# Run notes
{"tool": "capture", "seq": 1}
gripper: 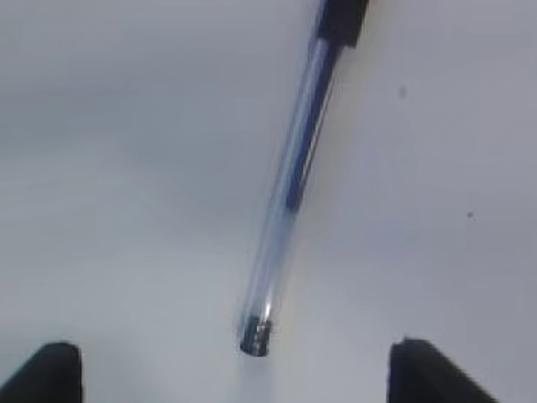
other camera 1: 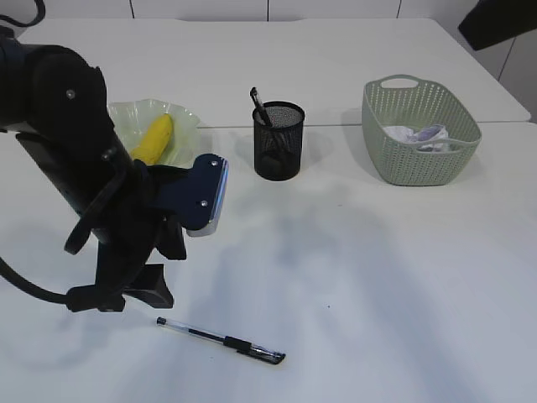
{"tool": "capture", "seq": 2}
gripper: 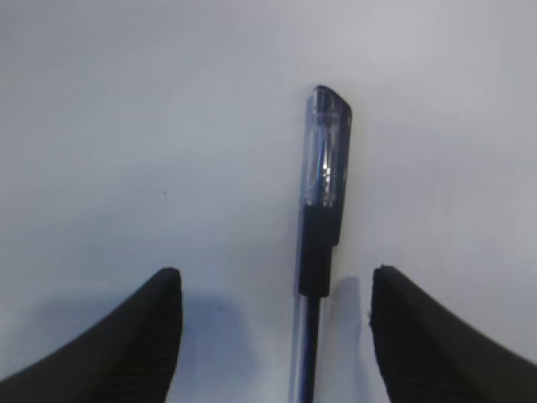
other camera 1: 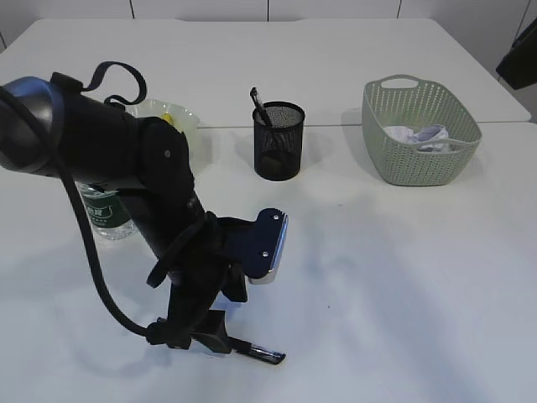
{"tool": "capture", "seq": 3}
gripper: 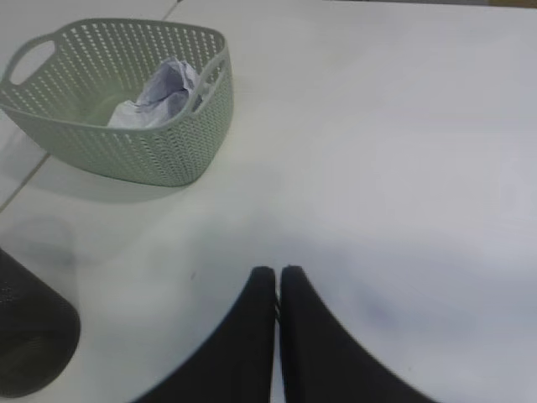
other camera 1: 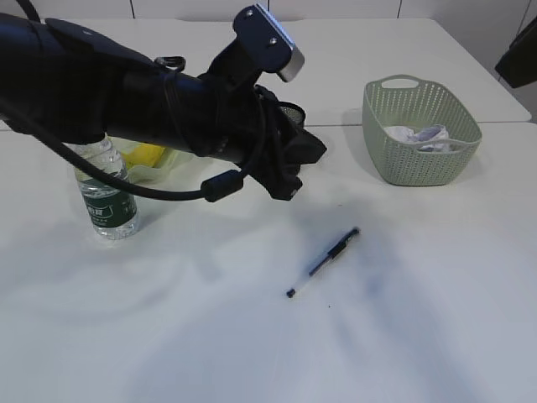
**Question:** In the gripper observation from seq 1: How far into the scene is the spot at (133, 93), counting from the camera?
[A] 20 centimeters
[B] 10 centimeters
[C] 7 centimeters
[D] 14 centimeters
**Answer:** A

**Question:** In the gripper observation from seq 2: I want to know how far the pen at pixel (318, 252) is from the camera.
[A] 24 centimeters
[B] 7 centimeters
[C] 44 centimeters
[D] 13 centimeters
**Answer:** D

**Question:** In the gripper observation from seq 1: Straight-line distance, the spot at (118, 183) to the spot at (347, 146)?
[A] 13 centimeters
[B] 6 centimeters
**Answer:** B

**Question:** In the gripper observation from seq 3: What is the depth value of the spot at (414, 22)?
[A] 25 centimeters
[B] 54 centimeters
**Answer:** B

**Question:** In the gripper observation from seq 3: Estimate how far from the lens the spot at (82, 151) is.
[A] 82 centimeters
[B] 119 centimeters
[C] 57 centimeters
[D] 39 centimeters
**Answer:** D

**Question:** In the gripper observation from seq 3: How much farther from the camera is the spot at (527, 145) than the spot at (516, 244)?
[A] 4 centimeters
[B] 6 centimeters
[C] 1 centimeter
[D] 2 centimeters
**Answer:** B

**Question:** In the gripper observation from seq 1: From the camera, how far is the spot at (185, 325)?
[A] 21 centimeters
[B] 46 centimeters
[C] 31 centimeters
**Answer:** A

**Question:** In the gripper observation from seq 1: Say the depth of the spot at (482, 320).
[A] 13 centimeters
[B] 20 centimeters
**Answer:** B

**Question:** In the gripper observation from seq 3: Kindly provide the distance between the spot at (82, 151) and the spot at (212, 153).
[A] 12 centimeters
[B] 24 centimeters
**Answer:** A

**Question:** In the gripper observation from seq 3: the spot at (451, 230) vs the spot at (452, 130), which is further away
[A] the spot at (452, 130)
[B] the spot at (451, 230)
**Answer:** A

